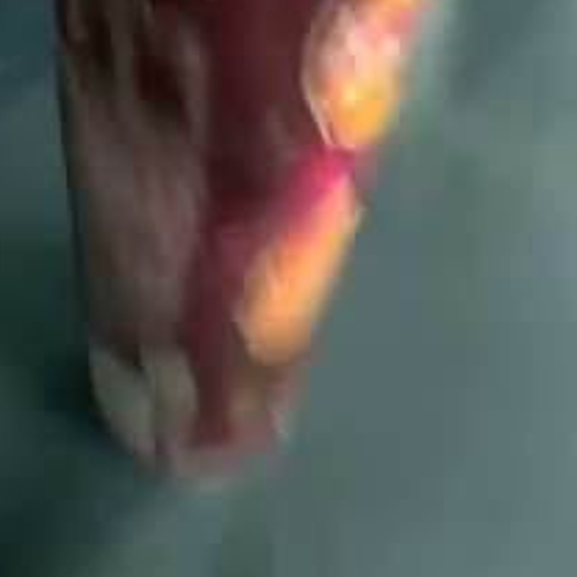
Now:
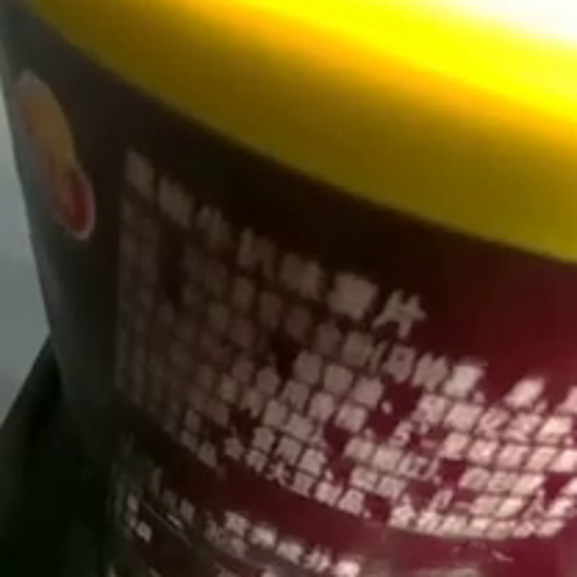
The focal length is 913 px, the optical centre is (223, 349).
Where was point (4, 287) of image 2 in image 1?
[422, 343]
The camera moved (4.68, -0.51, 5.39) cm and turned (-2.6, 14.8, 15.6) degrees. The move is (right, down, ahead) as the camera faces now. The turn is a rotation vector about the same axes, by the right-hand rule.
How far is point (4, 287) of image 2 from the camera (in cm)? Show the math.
Same point in image 1: (422, 343)
Lens distortion: small
Corrected for the turn = (422, 343) rotated by (2.6, -14.8, -15.6) degrees = (172, 282)
Disparity in x = 172 - 4 = 168 px
Pixels from centre = 172 - 223 = -51 px
Depth = (focal length * move right - pixels from centre * move ahead) / disparity = (913 * 4.68 - (-51) * 5.39) / 168 = (4272.84 - (-274.89)) / 168 = 4547.73 / 168 = 27.1 cm
